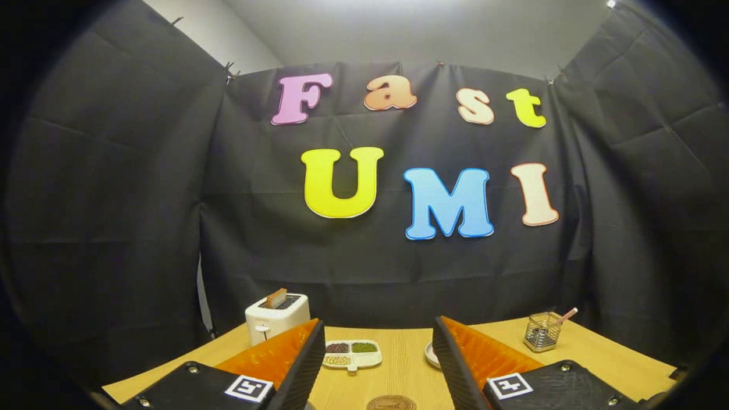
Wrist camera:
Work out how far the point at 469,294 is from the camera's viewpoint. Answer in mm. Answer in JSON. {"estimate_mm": 823}
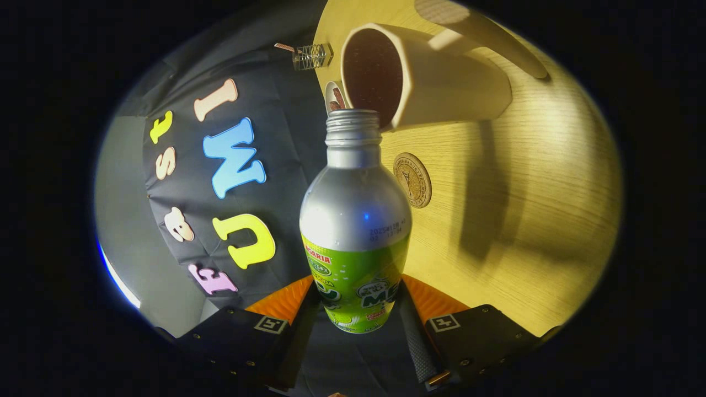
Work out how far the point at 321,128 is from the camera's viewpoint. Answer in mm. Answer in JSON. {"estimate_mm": 687}
